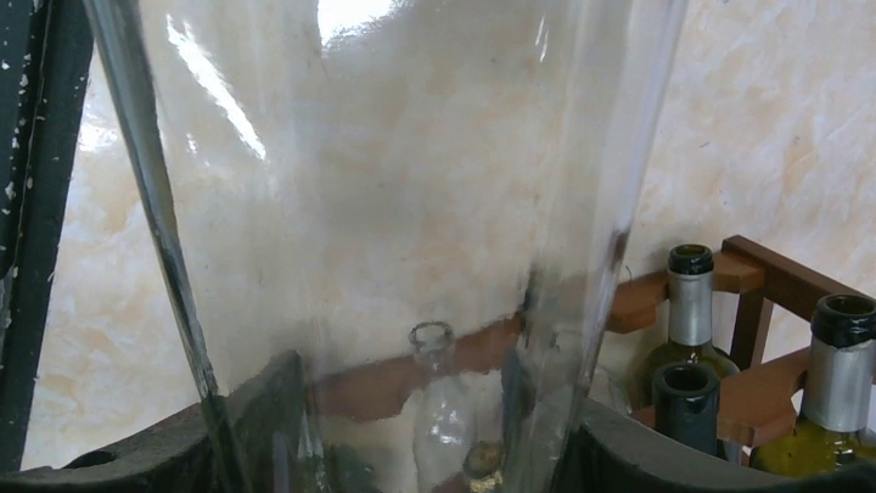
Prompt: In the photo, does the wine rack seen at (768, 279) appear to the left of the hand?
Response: nope

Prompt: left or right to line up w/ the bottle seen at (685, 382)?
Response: Easy: right.

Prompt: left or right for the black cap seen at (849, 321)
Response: It's right for the black cap seen at (849, 321).

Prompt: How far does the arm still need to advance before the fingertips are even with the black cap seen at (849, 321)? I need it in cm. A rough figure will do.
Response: Approx. 7 cm.

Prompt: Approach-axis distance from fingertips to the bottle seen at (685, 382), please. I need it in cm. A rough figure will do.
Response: Approx. 5 cm.

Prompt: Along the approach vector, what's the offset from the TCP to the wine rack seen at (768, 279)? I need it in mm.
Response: 162 mm.

